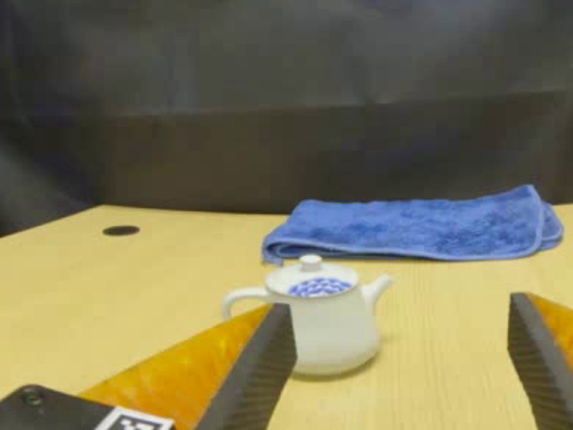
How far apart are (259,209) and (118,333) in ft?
1.406

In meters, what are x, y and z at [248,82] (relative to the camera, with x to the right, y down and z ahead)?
(-0.065, -0.238, 0.730)

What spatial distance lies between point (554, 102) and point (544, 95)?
2.3 cm

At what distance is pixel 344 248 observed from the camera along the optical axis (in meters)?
0.556

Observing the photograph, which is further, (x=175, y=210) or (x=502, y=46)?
(x=175, y=210)

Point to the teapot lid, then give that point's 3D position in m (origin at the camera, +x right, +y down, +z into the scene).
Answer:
(312, 280), at (0.017, 0.052, 0.330)

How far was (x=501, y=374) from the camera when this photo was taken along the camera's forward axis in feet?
0.963

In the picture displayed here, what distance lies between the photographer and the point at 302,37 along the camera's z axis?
691 mm

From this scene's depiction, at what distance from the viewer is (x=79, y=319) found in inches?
17.04

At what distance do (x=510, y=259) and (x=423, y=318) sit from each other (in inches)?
6.83

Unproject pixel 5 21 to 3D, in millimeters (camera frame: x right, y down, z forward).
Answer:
(-631, -402, 803)

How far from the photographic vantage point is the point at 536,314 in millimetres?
126

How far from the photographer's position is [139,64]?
76.4 centimetres

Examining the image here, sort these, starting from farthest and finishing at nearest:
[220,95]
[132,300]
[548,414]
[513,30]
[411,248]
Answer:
[220,95], [513,30], [411,248], [132,300], [548,414]

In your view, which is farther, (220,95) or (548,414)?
(220,95)

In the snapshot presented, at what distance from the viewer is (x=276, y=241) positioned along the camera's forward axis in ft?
1.911

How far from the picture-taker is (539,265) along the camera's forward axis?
1.537ft

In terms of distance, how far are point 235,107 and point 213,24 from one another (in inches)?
6.39
